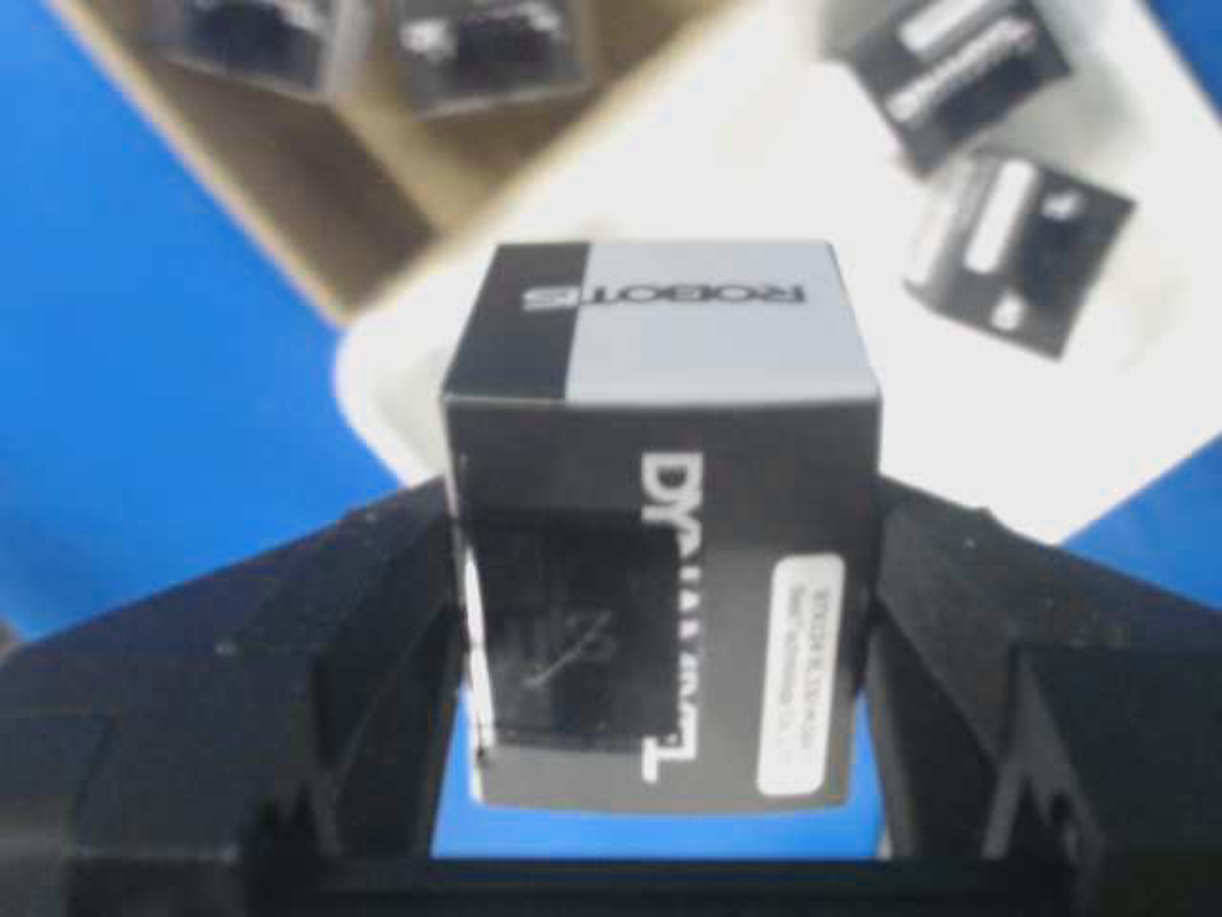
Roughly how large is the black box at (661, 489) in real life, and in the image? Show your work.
Real size ≈ 7.0 cm
Opposite edges: (661, 243), (661, 810)
Apparent size = 810 - 243 = 567 px
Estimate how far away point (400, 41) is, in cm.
37.6
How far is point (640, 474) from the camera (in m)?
0.127
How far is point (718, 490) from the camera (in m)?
0.128
